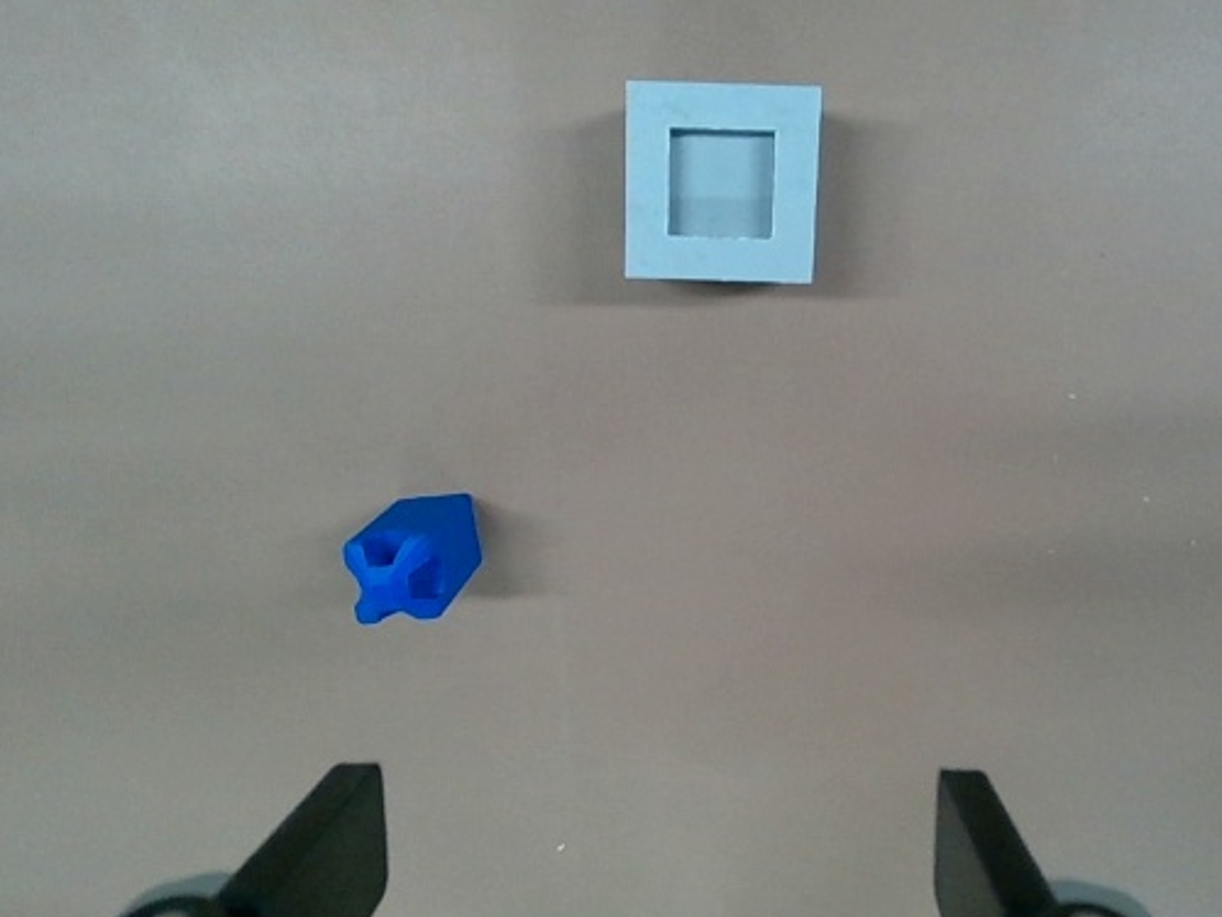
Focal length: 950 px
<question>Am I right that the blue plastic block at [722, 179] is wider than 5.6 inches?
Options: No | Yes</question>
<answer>No</answer>
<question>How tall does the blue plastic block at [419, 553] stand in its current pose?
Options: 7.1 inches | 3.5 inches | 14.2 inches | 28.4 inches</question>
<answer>3.5 inches</answer>
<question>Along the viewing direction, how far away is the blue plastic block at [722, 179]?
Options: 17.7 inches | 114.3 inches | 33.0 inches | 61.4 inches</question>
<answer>17.7 inches</answer>
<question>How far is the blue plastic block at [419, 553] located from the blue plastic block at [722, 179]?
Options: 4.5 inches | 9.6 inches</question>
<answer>9.6 inches</answer>
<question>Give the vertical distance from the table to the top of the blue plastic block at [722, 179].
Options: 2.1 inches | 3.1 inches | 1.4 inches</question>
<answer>3.1 inches</answer>
